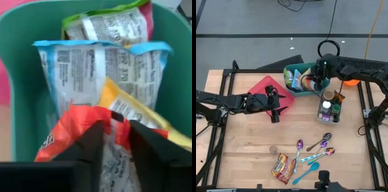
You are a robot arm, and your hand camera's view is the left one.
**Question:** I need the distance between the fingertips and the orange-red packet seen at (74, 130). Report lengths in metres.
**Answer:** 0.027 m

